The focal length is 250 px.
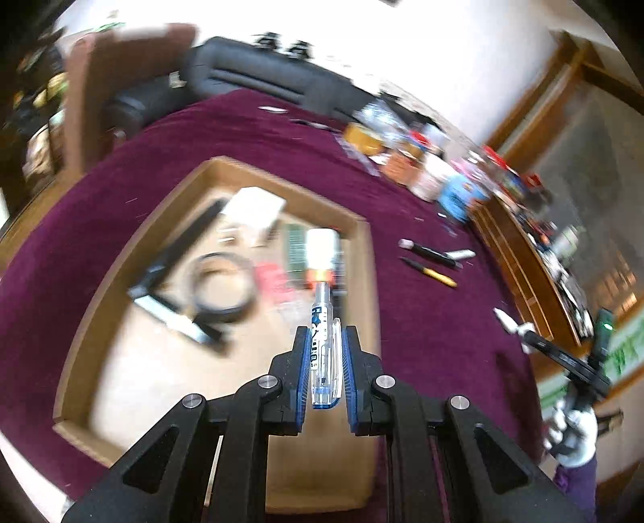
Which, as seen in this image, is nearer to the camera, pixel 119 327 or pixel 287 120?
pixel 119 327

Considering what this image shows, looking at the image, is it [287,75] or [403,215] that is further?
[287,75]

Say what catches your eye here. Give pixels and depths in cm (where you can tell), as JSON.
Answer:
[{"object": "purple tablecloth", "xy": [423, 322], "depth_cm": 30.0}, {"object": "tape ring", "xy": [219, 288]}, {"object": "clear pen", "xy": [320, 350]}, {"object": "open cardboard box", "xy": [364, 258], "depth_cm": 26.0}]

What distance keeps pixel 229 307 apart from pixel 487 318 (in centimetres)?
45.2

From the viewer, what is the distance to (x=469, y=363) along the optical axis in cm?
29.8

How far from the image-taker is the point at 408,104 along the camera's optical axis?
137.5 centimetres

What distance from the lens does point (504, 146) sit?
1.202 m

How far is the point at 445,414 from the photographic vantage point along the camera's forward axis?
6.2 centimetres

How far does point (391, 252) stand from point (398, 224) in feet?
0.309

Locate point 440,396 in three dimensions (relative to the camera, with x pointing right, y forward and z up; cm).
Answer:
(13.9, 24.0, -14.7)

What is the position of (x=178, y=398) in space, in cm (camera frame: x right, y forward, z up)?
(-10.1, 13.4, -8.9)

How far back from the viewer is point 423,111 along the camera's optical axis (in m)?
1.401

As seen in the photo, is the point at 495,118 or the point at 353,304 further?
the point at 495,118

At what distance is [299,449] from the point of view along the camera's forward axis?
0.151 meters

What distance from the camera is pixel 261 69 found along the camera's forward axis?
103.7 cm

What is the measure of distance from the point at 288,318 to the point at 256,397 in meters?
0.147

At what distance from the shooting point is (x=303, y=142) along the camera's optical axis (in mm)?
455

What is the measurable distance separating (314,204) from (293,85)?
4.306 ft
